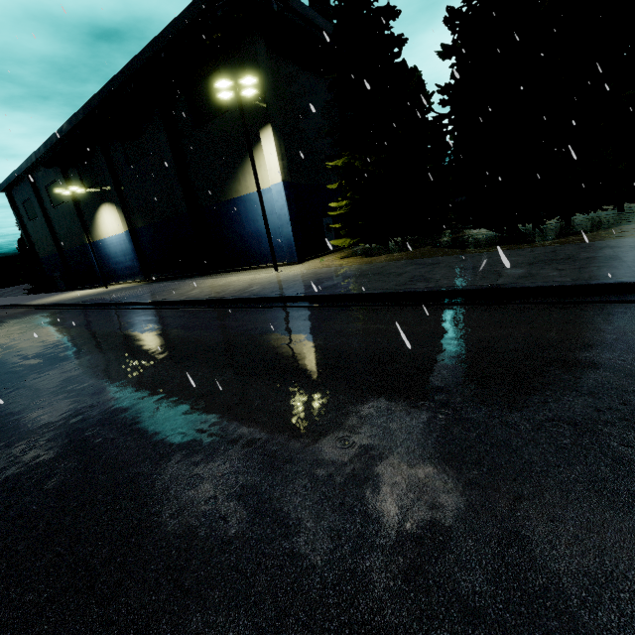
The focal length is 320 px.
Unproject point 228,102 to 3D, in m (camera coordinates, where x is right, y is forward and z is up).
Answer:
(-5.78, 20.66, 13.98)

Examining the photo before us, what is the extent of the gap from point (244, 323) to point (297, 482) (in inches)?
259

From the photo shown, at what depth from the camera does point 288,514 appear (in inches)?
107

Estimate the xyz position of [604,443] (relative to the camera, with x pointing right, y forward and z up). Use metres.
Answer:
(2.55, 2.82, -1.11)

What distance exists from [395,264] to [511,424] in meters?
10.2

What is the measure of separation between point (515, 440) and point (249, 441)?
283 centimetres

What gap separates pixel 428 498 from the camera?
8.56ft

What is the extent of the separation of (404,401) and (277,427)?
5.34 feet

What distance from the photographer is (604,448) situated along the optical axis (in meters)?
2.76

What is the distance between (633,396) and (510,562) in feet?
8.31

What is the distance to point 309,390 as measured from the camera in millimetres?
4715

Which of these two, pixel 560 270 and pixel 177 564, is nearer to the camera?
pixel 177 564

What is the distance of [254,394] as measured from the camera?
4.91 metres

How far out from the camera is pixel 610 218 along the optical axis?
15.0m

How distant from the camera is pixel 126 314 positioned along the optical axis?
589 inches

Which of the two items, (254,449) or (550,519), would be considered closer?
(550,519)

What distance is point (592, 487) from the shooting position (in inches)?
96.0

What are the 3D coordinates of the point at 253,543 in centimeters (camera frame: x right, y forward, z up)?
(-51, 251, -179)

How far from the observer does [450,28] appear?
48.9 feet

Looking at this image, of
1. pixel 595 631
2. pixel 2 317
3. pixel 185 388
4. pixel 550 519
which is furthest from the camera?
pixel 2 317

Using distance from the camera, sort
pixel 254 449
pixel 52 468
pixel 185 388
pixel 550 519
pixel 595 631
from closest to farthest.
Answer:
pixel 595 631 < pixel 550 519 < pixel 254 449 < pixel 52 468 < pixel 185 388

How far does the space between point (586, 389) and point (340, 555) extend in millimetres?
3257

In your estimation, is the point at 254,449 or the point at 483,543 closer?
the point at 483,543
